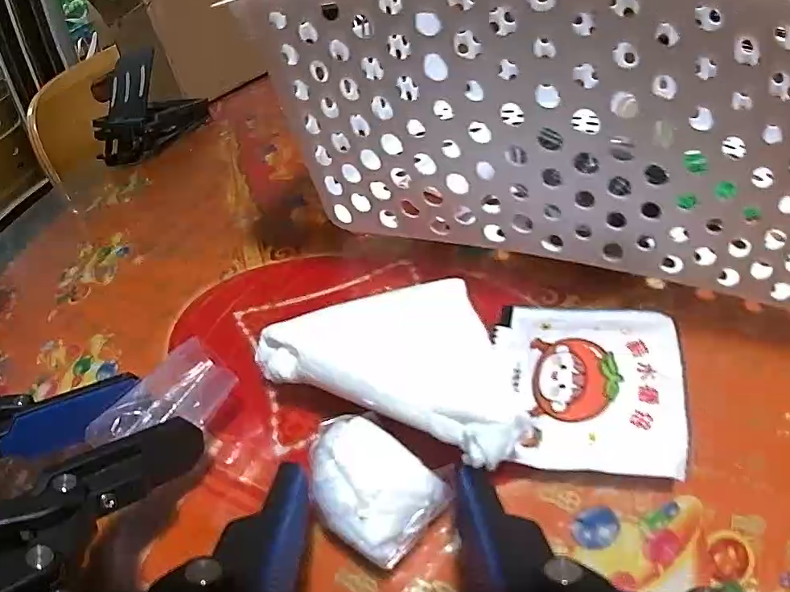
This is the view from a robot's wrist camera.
Could you tell me the width of the white cloth at (x=379, y=497)?
My estimate is 3.6 centimeters.
Along the viewing direction, how far away is the white cloth at (x=379, y=497)?
It's about 11.6 centimeters away.
Report the depth value at the white perforated basket at (x=697, y=123).
10.9 centimeters or so.
What's the length of the vector from the white printed packet at (x=598, y=380) to the white cloth at (x=379, y=497)?
The distance is about 7.6 centimeters.
